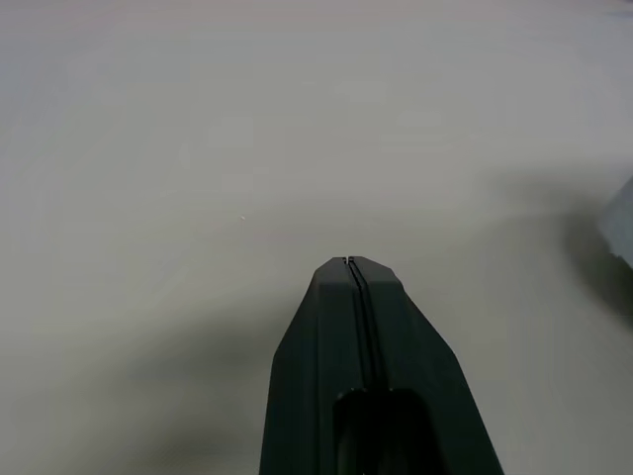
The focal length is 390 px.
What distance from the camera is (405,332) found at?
0.210 feet

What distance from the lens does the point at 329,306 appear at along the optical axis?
70 millimetres

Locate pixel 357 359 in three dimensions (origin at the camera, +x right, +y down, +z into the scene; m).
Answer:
(0.007, 0.020, 0.061)

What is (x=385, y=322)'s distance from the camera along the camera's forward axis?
66 millimetres

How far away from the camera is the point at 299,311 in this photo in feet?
0.245

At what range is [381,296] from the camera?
70 mm

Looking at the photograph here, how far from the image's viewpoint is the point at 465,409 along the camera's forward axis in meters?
0.057

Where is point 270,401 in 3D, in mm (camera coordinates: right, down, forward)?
(-7, 25, 59)

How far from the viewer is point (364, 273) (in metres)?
0.077

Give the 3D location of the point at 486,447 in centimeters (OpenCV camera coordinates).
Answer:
(2.4, 3.0, 5.4)

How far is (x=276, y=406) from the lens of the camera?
0.058 metres

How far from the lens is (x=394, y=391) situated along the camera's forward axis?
5.7 cm
